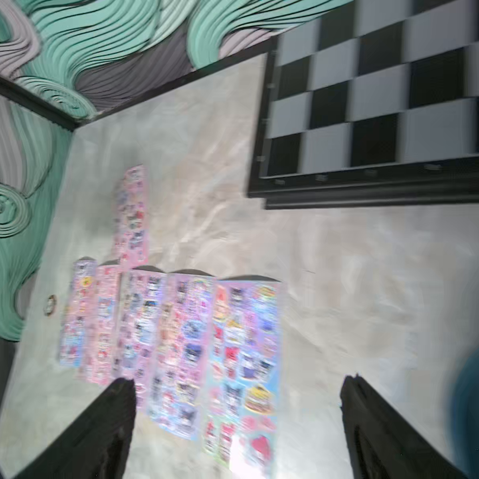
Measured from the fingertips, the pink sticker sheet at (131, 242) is 37.0 cm away.
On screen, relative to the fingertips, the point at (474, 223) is higher.
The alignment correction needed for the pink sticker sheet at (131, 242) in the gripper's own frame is 16.3 cm to the left and 10.9 cm down.
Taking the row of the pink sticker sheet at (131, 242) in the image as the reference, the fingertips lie below it.
